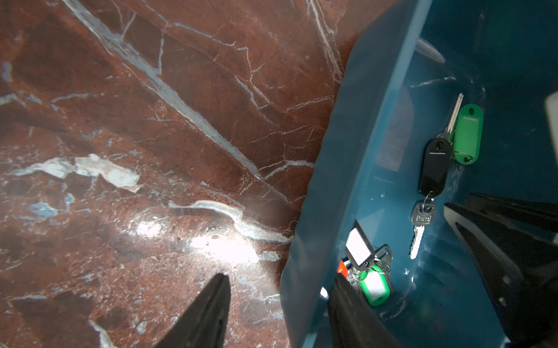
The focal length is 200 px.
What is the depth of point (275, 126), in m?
0.130
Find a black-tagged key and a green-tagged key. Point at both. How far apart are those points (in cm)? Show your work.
Black-tagged key: pixel (438, 150), depth ≈ 16.3 cm
Green-tagged key: pixel (468, 133), depth ≈ 16.6 cm
Offset across the image ≈ 3.0 cm
Depth offset = 16.6 - 16.3 = 0.3 cm
Straight-line distance = √(offset across the image² + depth offset²) = √(3.0² + 0.3²) = 3.0 cm
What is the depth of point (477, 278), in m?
0.153
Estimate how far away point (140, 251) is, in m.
0.122
